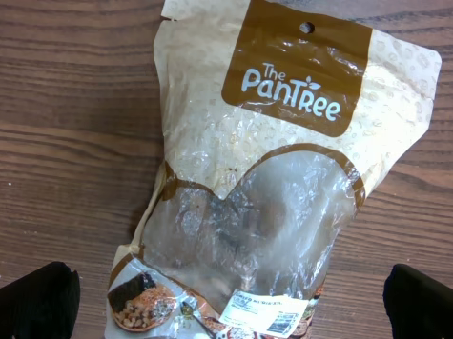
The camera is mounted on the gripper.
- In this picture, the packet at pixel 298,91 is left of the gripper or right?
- Right
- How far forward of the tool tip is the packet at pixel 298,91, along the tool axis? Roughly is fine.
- Approximately 9 centimeters
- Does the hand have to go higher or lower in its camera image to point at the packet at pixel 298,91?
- Up
